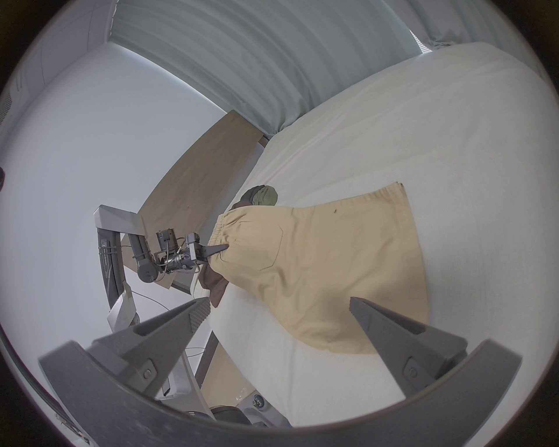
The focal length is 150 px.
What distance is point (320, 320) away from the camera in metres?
0.194

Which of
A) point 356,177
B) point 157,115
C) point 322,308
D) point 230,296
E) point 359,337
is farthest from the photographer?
point 157,115

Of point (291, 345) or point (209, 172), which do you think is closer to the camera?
point (291, 345)

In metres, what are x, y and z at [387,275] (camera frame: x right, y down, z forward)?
(0.146, 0.069, 0.171)

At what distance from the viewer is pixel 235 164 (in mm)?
1139

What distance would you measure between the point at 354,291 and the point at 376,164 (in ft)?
0.873

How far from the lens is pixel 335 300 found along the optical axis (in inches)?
7.77

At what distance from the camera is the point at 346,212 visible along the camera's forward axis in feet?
0.884

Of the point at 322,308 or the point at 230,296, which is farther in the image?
the point at 230,296

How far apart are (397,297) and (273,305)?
0.669ft

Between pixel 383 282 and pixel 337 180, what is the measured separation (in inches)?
10.37

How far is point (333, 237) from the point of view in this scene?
0.860 feet

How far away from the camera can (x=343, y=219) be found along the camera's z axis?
267 millimetres

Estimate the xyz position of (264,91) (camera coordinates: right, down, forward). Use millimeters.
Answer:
(-120, -1070, 977)

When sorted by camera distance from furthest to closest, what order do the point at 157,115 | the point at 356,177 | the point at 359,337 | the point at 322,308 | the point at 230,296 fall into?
the point at 157,115 > the point at 230,296 > the point at 356,177 > the point at 322,308 > the point at 359,337

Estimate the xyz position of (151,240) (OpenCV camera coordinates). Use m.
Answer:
(-0.756, 0.097, 0.730)

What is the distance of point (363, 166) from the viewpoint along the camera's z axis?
311 millimetres

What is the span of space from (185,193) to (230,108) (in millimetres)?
921

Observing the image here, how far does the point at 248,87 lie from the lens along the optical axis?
97.2 cm

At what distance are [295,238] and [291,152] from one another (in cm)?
54.9

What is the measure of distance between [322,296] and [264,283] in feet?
0.395

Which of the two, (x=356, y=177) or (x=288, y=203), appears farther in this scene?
(x=288, y=203)

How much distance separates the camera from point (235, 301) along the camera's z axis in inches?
15.65
